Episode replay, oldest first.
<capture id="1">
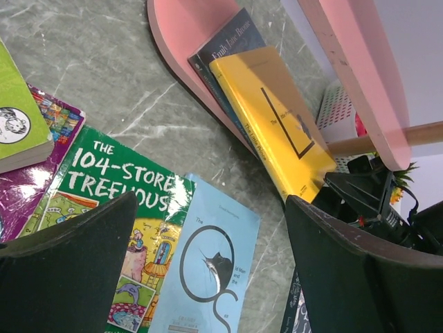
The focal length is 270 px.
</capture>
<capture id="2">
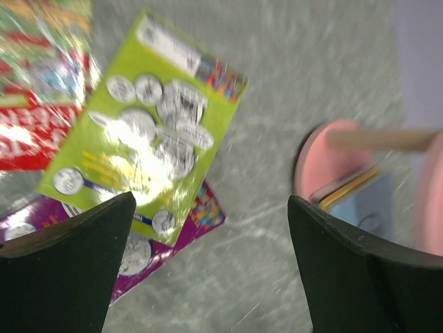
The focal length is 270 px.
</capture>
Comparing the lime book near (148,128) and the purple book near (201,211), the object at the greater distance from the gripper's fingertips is the purple book.
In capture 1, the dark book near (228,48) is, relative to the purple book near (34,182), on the right.
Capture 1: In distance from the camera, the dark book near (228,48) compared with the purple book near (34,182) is farther.
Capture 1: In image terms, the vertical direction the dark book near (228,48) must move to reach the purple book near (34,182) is down.
